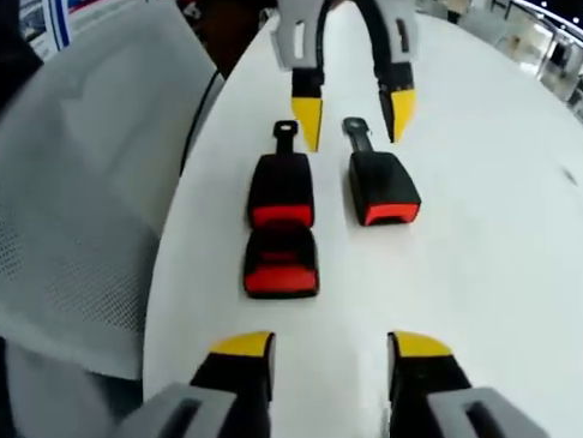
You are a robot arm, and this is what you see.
[INFO] depth margin the surface at x=331, y=157 over the surface at x=193, y=325 (centimeters): 8.9
[INFO] depth margin the surface at x=521, y=165 over the surface at x=308, y=400 (centimeters): 11.7
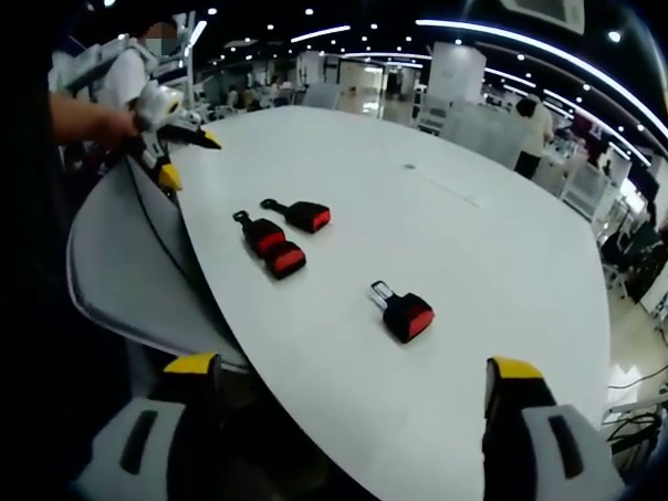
[INFO] depth margin the surface at x=505, y=89 over the surface at x=438, y=271 (centimeters): 272.0
[INFO] depth margin the surface at x=254, y=87 over the surface at x=228, y=121 (centimeters): 269.3
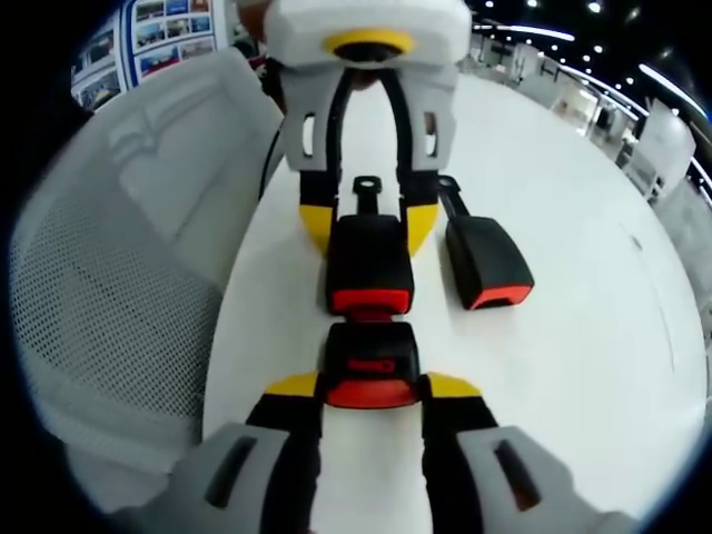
[INFO] depth margin the surface at x=374, y=191 over the surface at x=308, y=171 (centimeters): 9.1
